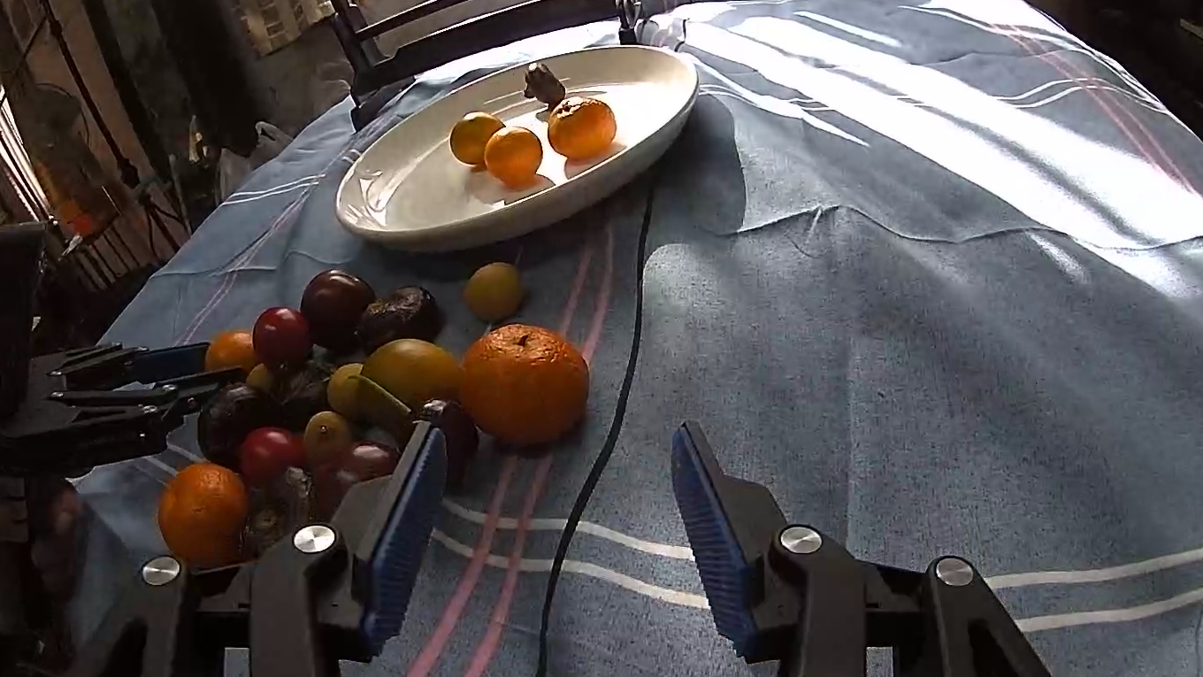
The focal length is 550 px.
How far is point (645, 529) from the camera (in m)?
0.143
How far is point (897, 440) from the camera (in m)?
0.138
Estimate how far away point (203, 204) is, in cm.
163.3
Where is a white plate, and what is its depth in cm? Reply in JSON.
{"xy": [407, 196], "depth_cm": 37.0}
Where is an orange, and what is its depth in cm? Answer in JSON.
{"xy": [524, 380], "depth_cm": 17.1}
